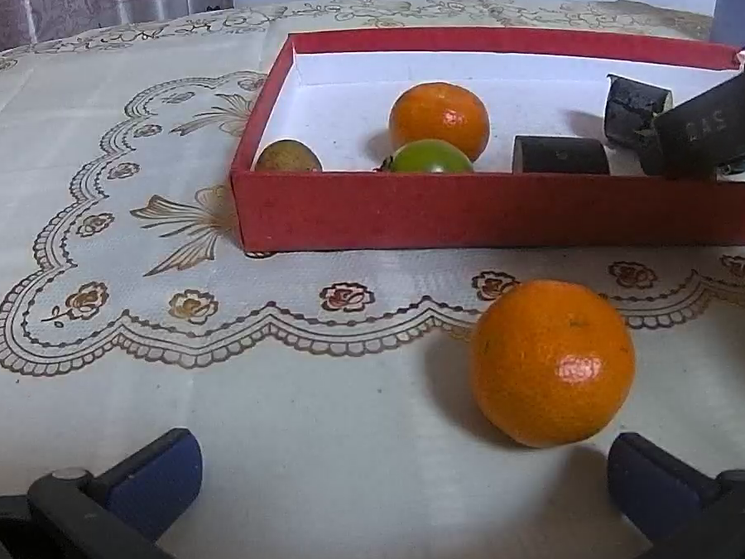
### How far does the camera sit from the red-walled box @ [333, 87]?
34.8 centimeters

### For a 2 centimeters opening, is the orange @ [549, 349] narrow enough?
no

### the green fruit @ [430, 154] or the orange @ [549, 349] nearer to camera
the orange

